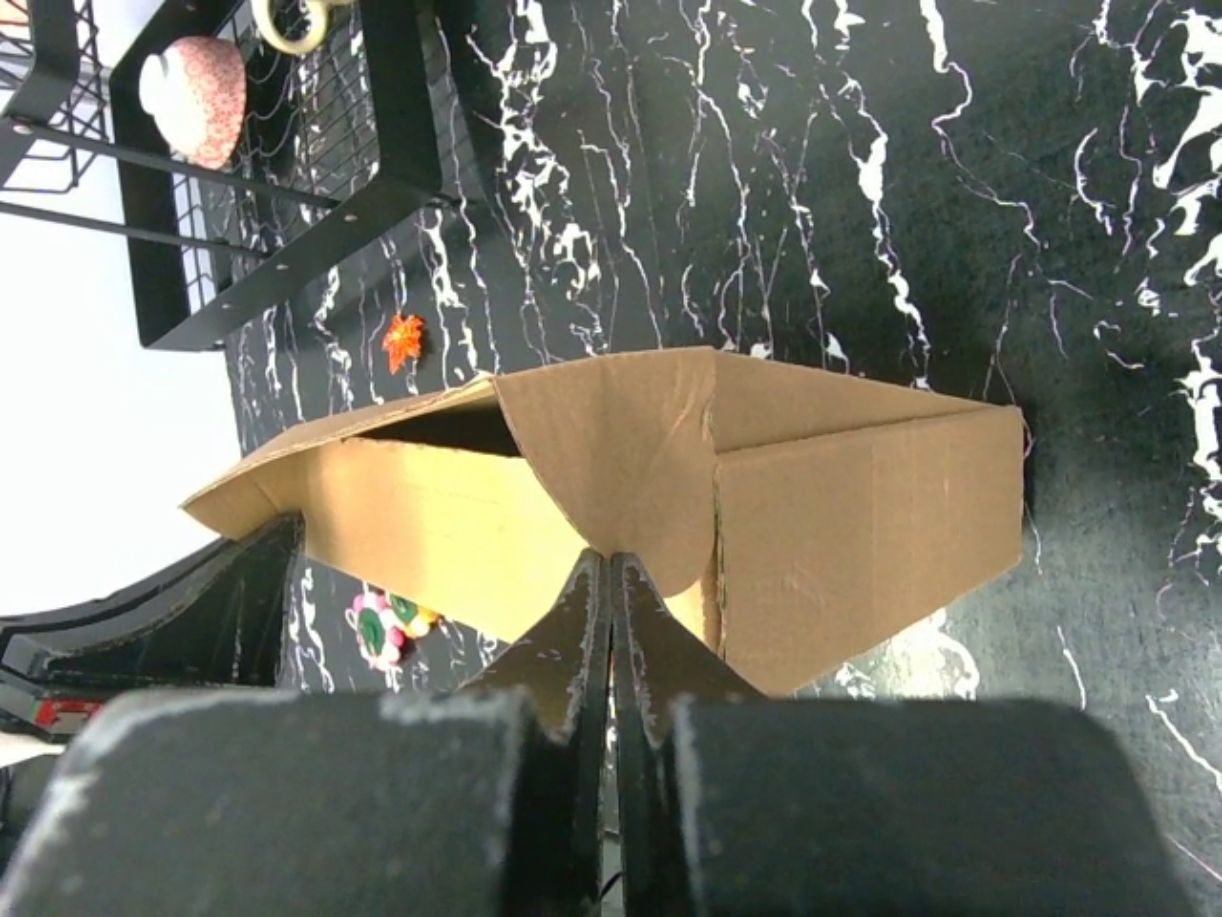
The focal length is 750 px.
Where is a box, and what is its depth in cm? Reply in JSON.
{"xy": [804, 511], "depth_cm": 19.8}
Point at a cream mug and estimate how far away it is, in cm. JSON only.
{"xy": [294, 46], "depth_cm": 55.0}
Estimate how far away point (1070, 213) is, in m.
0.290
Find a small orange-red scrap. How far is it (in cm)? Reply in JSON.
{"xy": [405, 339], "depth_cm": 57.2}
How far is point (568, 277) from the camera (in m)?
0.466
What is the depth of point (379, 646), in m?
0.639
